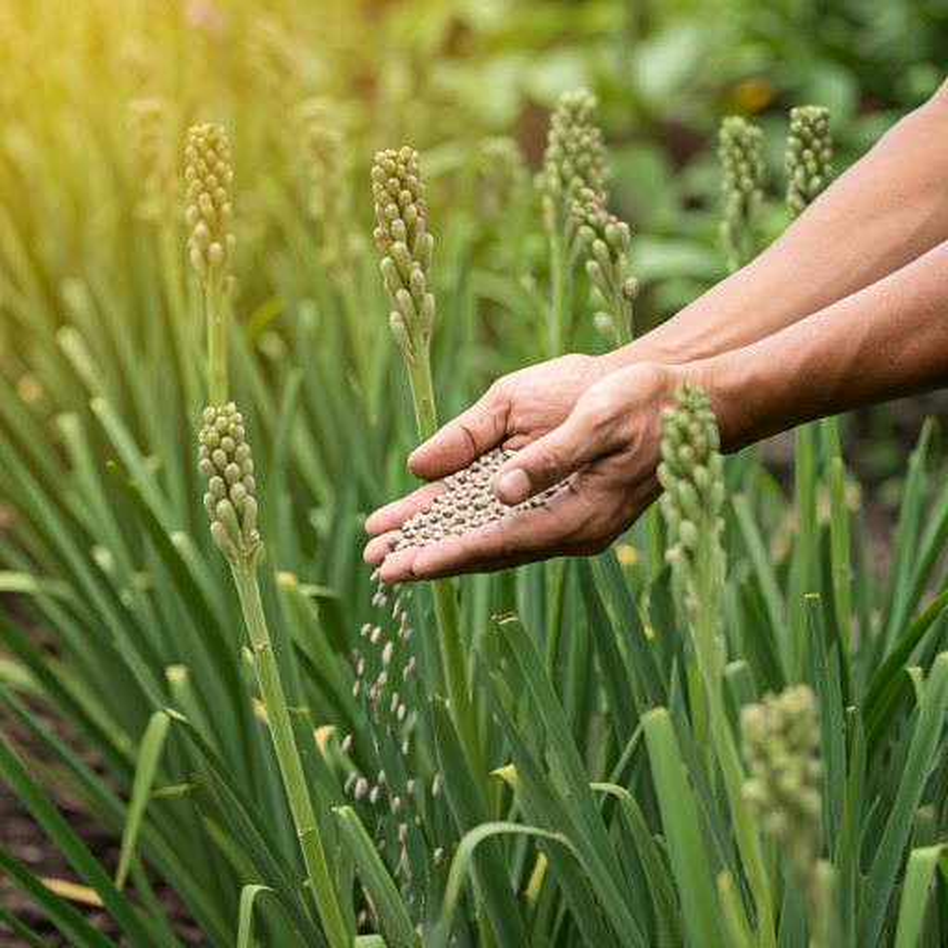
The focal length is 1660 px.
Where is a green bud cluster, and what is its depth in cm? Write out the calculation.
Pixel: (693, 491)
Endpoints: (687, 386), (697, 610)
Size in the image = √((697 - 687)² + (610 - 386)²) = 224 px
Real size ≈ 8.4 cm
Depth = focal length × real size / size in the image = 1660 × 8.4 / 224 = 62.2 cm
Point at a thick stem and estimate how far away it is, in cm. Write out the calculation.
Pixel: (447, 586)
Endpoints: (417, 337), (476, 771)
Size in the image = √((476 - 417)² + (771 - 337)²) = 438 px
Real size ≈ 20.6 cm
Depth = focal length × real size / size in the image = 1660 × 20.6 / 438 = 78.1 cm
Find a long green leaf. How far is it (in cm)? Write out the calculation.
Pixel: (141, 789)
Endpoints: (117, 887), (162, 711)
Size in the image = √((162 - 117)² + (887 - 711)²) = 182 px
Real size ≈ 9.3 cm
Depth = focal length × real size / size in the image = 1660 × 9.3 / 182 = 84.8 cm
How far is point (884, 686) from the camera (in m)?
0.826
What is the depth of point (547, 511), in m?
0.769
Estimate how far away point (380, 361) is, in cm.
113.5
